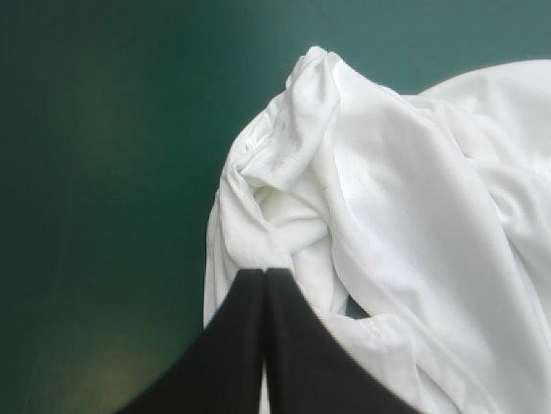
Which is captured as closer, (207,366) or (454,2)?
(207,366)

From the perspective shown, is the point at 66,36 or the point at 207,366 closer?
the point at 207,366

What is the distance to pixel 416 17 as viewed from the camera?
0.388 meters

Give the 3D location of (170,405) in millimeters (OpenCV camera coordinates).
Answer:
(-14, 26, 65)

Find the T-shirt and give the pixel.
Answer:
[394, 218]

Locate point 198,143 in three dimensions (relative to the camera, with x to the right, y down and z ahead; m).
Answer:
(-0.061, -0.051, 0.377)

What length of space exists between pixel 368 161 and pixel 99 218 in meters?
0.209

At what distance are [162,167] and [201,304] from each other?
11.1 cm

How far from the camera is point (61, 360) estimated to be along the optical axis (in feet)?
1.136

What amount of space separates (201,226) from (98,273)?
8.4 centimetres

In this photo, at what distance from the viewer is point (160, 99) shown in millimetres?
389

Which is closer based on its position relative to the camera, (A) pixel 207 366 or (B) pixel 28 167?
(A) pixel 207 366

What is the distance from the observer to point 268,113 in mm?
369

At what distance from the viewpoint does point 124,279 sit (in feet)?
1.169

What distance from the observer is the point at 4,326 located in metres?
0.356

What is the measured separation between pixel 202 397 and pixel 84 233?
33.1 centimetres

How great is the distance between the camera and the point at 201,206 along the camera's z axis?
36.5cm

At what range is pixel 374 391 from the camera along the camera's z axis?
0.230 ft
